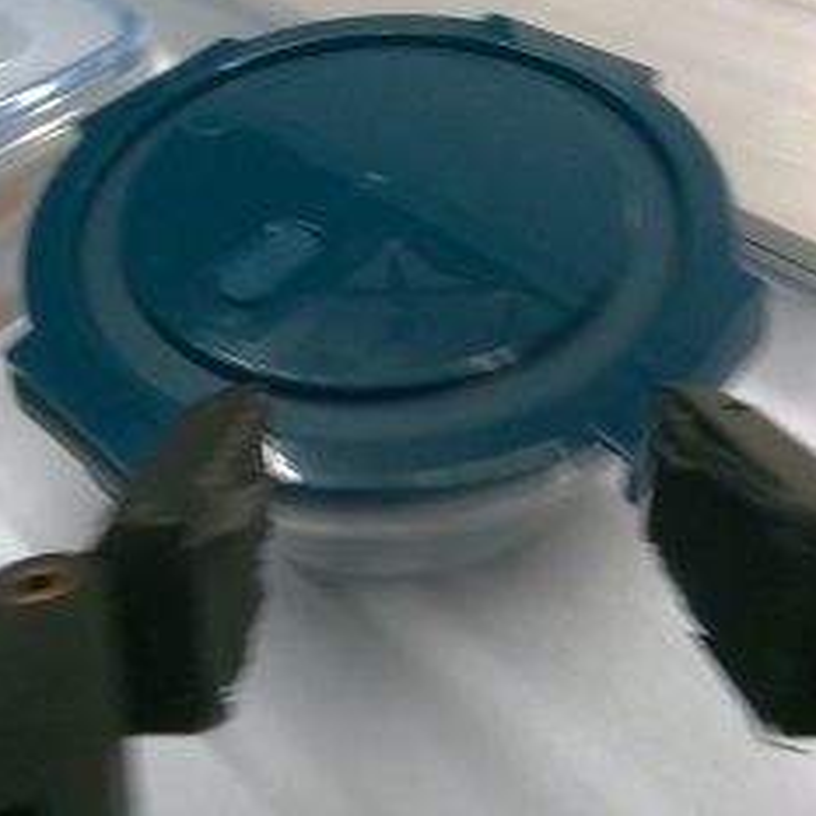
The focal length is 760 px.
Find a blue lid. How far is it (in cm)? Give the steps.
Position in the image: (386, 218)
Edge pixels: (29, 255), (730, 255)
Size in the image = 730 - 29 = 701 px
Real size ≈ 14.8 cm
Distance from the camera = focal length * real size / size in the image = 760 * 14.8 / 701 = 16.0 cm
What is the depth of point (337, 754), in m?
0.161
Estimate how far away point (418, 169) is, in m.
0.174
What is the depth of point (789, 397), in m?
0.209
